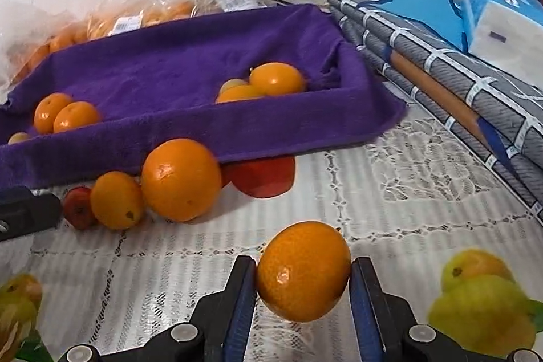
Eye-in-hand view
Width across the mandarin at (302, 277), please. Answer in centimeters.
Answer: It's about 2.9 centimeters across.
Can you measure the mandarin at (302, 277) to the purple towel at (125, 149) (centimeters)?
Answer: My estimate is 15.4 centimeters.
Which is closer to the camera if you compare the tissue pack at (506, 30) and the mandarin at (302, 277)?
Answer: Closer: the mandarin
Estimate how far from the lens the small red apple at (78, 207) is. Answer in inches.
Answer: The small red apple at (78, 207) sits about 6.9 inches away.
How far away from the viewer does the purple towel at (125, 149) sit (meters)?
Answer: 0.200 meters or so.
